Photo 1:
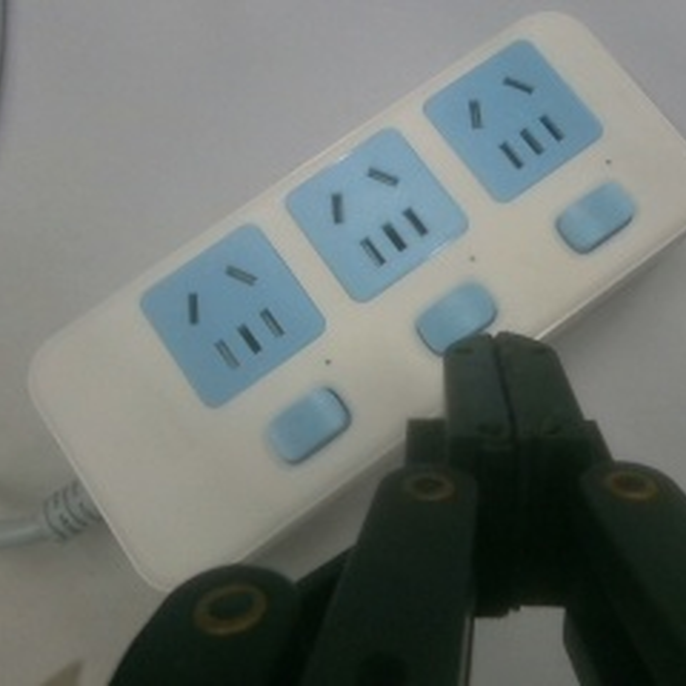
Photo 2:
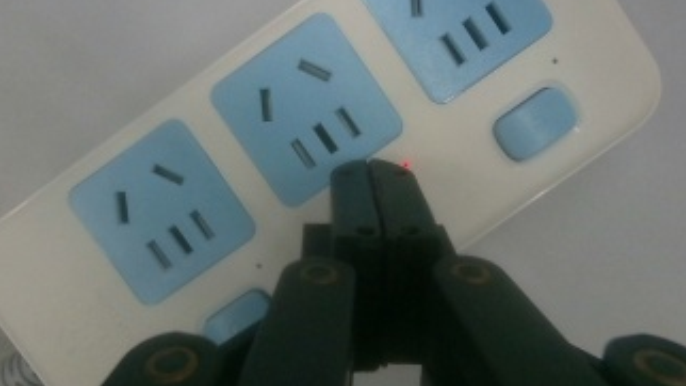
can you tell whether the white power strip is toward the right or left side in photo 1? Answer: left
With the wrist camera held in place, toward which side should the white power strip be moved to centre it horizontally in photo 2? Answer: left
